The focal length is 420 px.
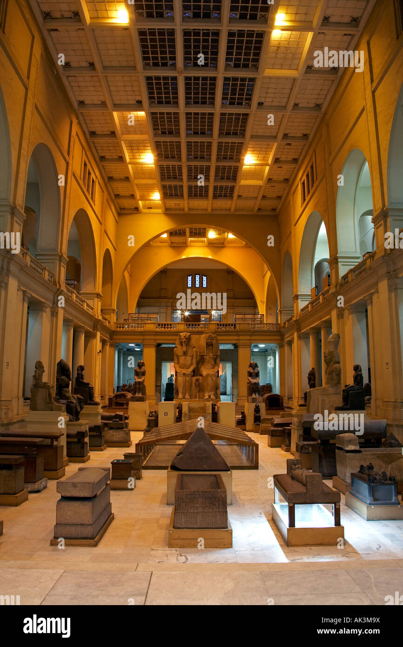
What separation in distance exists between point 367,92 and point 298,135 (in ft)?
23.0

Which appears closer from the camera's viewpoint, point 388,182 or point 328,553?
point 328,553

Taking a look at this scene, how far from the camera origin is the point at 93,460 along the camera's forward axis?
10.1 m

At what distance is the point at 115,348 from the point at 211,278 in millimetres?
12464

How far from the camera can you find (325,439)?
27.5 feet

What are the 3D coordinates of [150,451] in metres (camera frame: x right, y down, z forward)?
(-1.38, 3.43, 11.32)

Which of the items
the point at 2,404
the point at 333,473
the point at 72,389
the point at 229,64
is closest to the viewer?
the point at 333,473

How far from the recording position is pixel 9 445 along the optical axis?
7402 mm

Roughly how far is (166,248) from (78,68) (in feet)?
58.0

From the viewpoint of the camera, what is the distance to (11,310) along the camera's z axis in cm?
1140

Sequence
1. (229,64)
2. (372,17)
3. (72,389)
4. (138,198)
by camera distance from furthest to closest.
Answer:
(138,198), (72,389), (229,64), (372,17)

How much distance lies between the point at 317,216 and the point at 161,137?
8191 millimetres

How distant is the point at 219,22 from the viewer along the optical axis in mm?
13484

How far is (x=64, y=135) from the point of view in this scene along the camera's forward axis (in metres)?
16.5

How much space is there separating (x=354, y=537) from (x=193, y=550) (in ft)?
6.51

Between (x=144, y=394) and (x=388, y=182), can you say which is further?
(x=144, y=394)

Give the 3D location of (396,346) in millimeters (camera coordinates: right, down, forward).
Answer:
(5048, 596, 10906)

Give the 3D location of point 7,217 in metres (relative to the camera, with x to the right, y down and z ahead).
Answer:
(-5.10, -2.79, 11.08)

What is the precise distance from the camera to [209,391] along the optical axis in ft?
54.5

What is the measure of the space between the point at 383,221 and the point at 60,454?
10.0 m

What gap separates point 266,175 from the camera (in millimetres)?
22922

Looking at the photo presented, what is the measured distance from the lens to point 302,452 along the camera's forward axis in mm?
8695

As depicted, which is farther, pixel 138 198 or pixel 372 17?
pixel 138 198
